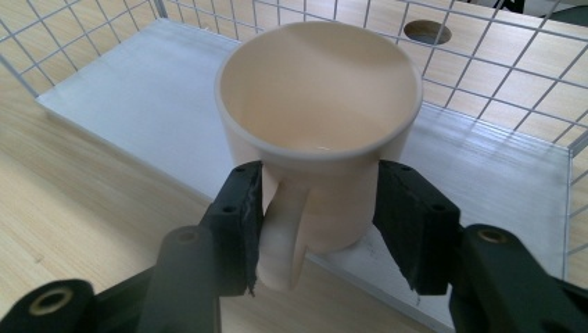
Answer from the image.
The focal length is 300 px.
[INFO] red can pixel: not in the image
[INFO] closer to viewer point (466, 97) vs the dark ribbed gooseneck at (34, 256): no dark ribbed gooseneck in view
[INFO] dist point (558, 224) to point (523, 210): 0.018 meters
